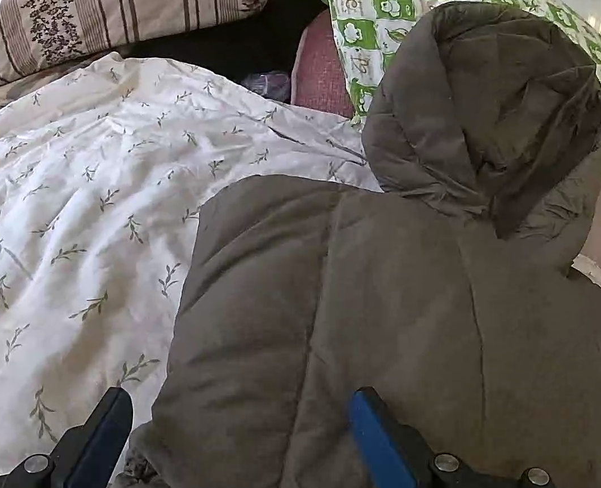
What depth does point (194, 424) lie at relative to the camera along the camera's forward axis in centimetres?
9.9

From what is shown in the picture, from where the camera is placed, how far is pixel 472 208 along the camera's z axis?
0.938 ft

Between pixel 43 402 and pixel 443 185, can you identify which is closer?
pixel 43 402

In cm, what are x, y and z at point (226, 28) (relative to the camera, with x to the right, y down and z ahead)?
(-8.6, -30.5, 41.0)

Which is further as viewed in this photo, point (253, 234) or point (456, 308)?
point (253, 234)

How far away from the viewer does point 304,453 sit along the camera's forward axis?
0.303ft

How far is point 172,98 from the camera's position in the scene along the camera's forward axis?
0.37 meters

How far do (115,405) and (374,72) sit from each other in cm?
36.5

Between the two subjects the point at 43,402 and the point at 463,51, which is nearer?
the point at 43,402

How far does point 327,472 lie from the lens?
8.9 cm

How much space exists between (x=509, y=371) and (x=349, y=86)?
324 millimetres

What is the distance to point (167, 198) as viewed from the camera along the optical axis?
26.1 centimetres

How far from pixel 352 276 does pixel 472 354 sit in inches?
2.35

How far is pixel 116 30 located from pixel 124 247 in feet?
1.06

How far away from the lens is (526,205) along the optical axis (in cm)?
31.6

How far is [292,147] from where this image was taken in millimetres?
368

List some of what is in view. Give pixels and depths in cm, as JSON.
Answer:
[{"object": "white leaf-print duvet", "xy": [19, 261], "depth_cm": 18.1}]

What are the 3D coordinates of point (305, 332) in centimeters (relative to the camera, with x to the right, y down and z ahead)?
(0.2, 3.1, 12.1)
